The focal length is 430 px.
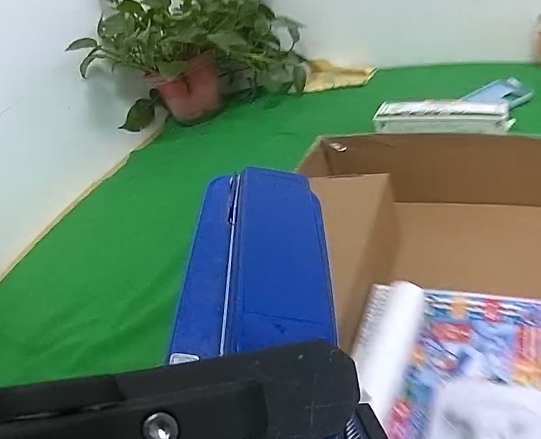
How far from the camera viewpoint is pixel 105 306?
0.464 metres

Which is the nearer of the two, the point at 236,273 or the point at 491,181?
the point at 236,273

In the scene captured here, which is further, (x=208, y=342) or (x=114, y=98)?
(x=114, y=98)

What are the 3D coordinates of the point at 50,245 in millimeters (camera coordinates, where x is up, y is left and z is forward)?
(-32, 381, 673)

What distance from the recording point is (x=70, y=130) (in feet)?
2.595

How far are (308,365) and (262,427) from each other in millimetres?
18

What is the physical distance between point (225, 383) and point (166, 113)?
1.015m

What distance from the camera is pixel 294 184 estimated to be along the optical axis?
19.4 cm

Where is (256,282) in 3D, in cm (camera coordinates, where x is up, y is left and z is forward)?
(-2.1, 0.4, 14.1)

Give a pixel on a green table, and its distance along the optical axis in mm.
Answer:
(122, 263), 532 mm

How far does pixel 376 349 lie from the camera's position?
0.707ft

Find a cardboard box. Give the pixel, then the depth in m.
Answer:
(490, 242), 0.350 m

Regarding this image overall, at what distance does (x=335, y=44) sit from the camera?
2.908 ft

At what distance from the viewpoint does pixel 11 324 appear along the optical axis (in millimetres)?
509

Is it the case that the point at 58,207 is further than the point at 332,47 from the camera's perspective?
No

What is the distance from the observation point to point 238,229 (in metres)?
0.161

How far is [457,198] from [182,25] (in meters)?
0.590

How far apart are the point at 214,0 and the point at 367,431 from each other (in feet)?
2.780

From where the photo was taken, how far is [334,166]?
440mm
